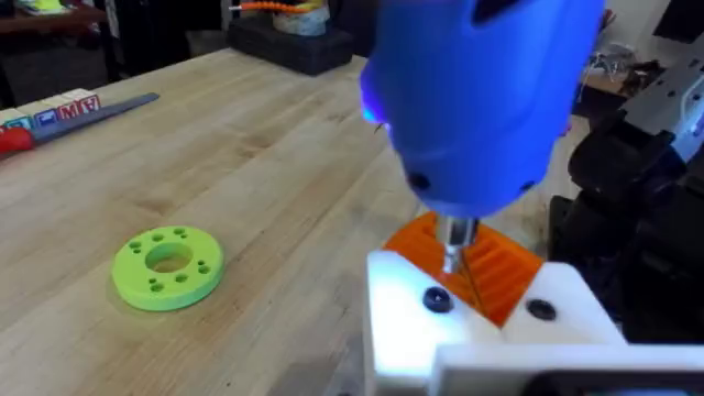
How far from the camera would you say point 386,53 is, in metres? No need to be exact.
About 0.08 metres
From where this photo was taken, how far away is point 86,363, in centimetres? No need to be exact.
About 28 centimetres
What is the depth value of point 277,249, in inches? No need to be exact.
About 16 inches
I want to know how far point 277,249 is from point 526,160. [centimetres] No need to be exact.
About 34 centimetres
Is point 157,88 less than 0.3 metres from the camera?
Nope
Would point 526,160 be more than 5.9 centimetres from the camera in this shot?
Yep
